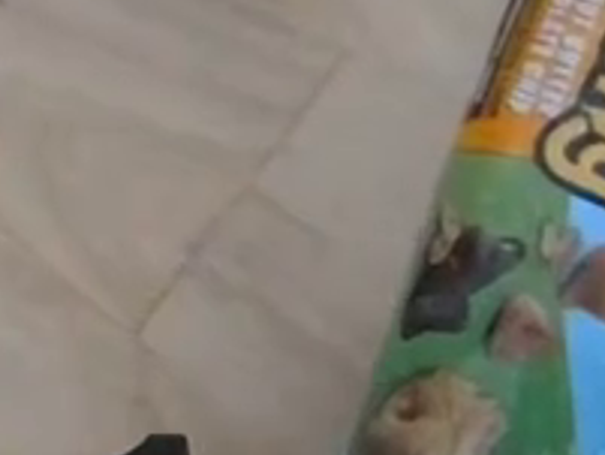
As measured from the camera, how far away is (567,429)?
93mm

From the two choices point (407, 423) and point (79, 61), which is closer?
point (407, 423)

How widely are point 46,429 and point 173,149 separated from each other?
0.137 ft

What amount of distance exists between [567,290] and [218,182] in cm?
5.2

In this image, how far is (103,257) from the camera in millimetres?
132

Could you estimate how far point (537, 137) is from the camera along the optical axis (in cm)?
10.0

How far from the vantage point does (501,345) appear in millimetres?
96

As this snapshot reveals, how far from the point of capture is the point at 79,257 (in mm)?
133

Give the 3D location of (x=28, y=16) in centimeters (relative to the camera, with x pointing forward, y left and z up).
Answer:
(13.9, 3.8, 2.9)

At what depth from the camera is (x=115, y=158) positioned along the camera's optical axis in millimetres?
133

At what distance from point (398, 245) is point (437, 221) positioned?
0.017 m

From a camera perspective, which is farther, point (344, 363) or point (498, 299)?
point (344, 363)

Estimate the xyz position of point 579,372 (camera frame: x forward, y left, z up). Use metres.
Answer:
(0.094, -0.027, -0.014)

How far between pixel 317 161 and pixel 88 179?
0.032 meters

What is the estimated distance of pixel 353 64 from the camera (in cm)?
12.6

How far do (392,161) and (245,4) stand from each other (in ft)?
0.095

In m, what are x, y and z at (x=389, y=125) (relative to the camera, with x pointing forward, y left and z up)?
(0.124, -0.011, 0.013)

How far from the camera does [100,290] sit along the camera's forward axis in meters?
0.132

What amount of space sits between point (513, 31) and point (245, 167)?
0.039 meters

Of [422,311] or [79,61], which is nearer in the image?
[422,311]

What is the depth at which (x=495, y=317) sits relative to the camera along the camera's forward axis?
0.097 meters
